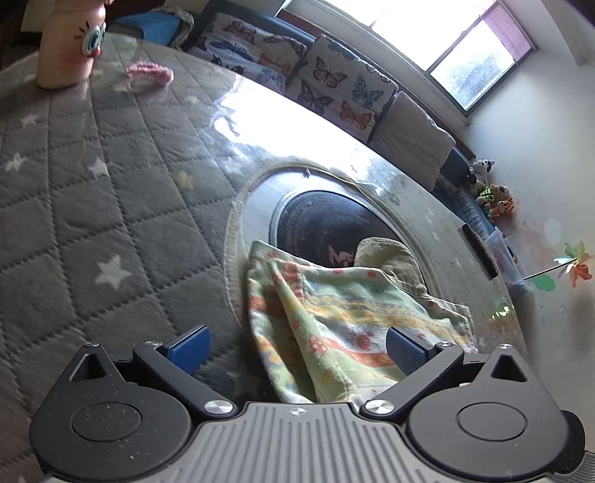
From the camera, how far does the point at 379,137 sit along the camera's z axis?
1.642 m

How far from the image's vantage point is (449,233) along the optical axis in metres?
0.534

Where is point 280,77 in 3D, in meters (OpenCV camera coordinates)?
(-0.113, -1.042, 1.321)

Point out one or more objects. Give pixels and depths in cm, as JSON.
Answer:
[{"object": "flowered cloth", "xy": [346, 327], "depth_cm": 20.4}]

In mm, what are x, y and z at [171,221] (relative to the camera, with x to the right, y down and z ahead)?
(-96, -29, 189)

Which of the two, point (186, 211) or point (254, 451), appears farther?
point (186, 211)

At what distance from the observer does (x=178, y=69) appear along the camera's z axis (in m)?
0.328

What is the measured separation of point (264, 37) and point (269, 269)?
164.2cm

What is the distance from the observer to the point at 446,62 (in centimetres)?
189.8

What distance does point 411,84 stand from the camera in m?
2.038

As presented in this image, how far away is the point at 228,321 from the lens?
174 mm

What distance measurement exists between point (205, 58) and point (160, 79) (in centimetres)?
115.2

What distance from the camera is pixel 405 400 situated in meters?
0.062

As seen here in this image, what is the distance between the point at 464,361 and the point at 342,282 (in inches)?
6.00

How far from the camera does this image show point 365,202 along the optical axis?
0.380 meters

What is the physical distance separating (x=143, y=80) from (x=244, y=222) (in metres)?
0.262

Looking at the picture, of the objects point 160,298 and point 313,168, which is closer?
point 160,298

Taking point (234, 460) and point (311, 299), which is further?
point (311, 299)
